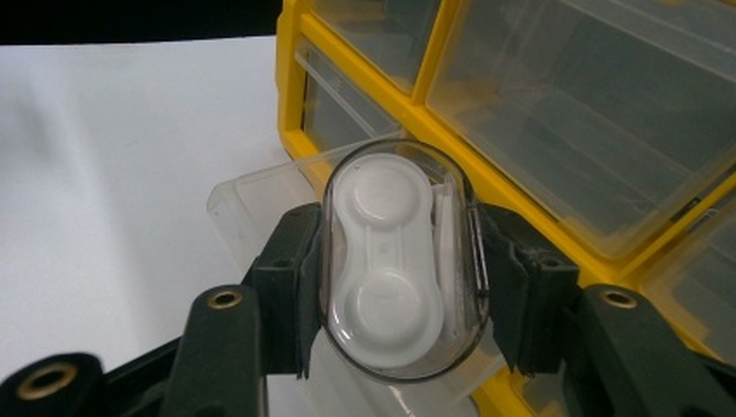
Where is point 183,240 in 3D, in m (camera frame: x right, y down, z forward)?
(-0.124, 0.022, 0.252)

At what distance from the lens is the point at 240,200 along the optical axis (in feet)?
0.497

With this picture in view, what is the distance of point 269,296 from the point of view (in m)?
0.069

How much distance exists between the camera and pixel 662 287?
12.6 centimetres

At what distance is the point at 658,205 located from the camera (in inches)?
4.71

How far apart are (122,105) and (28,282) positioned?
18.6 cm

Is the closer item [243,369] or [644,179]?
[243,369]

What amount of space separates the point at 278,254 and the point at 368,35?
0.581ft

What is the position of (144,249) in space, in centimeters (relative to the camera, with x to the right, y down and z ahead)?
(-14.3, 2.7, 24.2)

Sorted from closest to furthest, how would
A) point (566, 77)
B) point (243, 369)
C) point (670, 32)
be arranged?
point (243, 369), point (670, 32), point (566, 77)

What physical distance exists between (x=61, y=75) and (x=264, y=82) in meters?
0.185

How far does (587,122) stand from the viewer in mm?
131

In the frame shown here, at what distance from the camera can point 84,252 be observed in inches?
9.12

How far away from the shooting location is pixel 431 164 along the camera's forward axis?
0.095 metres

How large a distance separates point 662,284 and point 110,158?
0.346 m

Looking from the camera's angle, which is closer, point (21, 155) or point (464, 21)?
point (464, 21)

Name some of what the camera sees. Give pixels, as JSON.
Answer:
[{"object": "clear case", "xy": [394, 268]}]

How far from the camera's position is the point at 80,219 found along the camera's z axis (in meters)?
0.248
